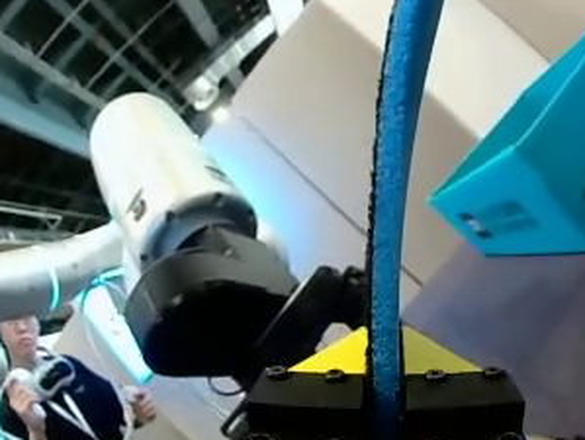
Need the closer of the spot at (x=59, y=14) and the spot at (x=222, y=128) to the camera.
Answer: the spot at (x=222, y=128)
Say whether the spot at (x=539, y=239) is located less than 1 m from the camera that shot this. Return a boolean.
Answer: true
If I'm looking through this camera, how far away is the spot at (x=374, y=77)?
Answer: around 1.67 m
